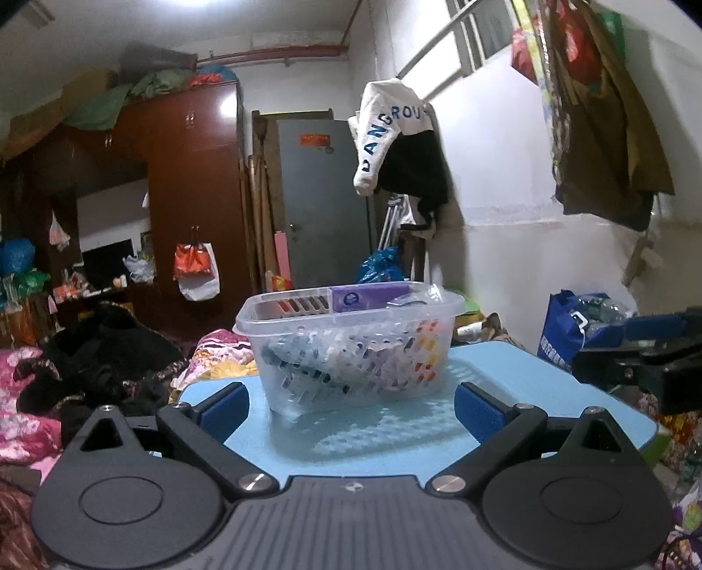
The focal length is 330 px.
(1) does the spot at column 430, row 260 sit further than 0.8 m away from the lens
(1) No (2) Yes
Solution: (2)
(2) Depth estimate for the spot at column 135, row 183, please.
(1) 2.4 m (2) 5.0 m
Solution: (1)
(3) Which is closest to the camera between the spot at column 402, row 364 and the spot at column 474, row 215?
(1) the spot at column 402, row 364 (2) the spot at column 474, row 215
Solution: (1)
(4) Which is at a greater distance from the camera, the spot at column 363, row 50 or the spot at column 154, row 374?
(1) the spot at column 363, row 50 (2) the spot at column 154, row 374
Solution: (1)
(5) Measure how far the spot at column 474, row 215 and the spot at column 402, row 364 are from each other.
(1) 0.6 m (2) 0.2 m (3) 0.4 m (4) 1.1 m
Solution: (4)
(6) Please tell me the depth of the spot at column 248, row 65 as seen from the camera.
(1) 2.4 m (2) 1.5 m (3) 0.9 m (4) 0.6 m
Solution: (1)
